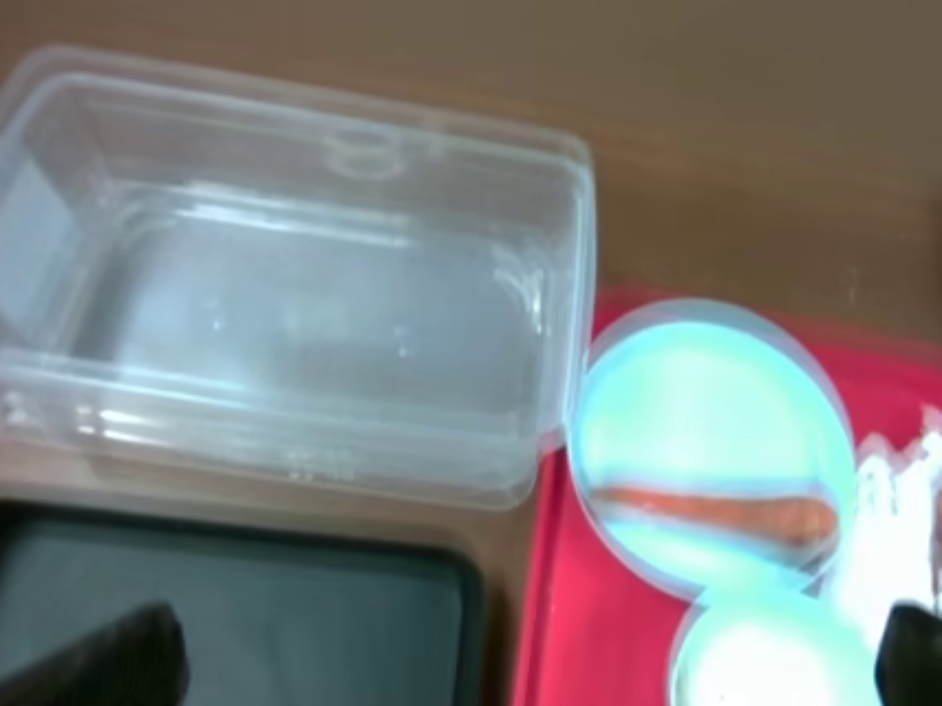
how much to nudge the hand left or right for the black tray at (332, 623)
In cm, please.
About 11.1 cm to the left.

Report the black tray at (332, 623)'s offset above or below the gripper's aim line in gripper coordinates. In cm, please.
It's 21.2 cm down.

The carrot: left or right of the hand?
Going by the photo, right.

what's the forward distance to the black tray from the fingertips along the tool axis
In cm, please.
Approximately 21.8 cm.

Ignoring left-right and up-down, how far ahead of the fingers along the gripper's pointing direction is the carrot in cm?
Roughly 26.3 cm.

